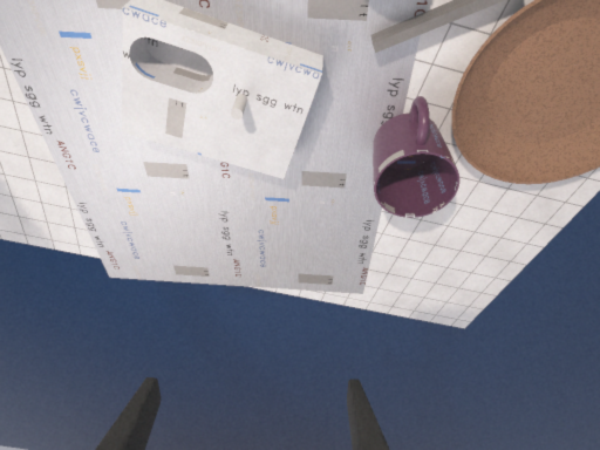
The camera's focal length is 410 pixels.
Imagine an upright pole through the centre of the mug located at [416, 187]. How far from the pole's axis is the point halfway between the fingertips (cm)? 17.1 cm
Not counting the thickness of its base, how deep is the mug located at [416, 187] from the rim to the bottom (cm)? 8.0 cm
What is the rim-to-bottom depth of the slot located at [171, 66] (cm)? 4.2 cm
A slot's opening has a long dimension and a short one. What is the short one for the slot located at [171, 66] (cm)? 4.1 cm
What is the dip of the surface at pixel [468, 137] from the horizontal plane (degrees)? 35°
